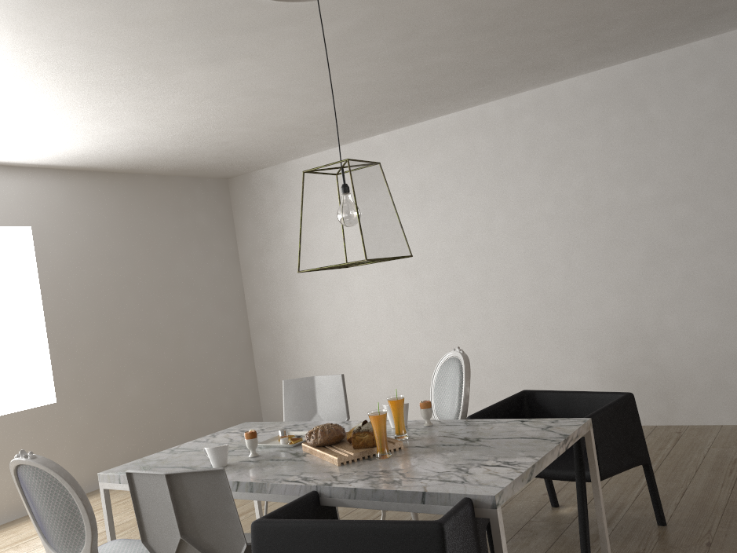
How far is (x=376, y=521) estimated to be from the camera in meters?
1.76

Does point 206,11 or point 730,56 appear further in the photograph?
point 730,56

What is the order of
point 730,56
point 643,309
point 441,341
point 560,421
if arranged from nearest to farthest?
point 560,421
point 730,56
point 643,309
point 441,341

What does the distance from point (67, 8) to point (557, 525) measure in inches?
116

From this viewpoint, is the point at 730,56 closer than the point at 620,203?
Yes

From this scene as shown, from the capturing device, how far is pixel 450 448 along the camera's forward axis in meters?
2.41

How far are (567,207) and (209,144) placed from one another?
2.60m

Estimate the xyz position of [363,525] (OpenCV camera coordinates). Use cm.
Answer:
(-1, 63, 176)

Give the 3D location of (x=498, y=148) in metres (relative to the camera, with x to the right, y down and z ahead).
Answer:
(0.94, -0.93, 5.06)

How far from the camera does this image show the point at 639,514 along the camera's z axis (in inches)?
122

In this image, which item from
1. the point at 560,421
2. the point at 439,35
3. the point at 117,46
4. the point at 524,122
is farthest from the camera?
the point at 524,122

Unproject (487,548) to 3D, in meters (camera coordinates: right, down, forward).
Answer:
(0.33, 0.76, 1.94)

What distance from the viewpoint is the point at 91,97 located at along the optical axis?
3.66 meters

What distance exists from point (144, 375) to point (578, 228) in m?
3.50

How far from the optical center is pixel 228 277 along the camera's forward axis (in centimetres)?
643

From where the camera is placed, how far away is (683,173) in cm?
438

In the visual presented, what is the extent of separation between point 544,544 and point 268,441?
1.24 m

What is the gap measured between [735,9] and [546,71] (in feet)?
3.60

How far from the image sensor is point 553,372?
494cm

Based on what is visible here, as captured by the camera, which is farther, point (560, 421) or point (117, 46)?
point (117, 46)

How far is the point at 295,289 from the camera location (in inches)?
245

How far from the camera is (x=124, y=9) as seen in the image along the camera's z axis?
106 inches

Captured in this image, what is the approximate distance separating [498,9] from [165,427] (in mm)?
4103
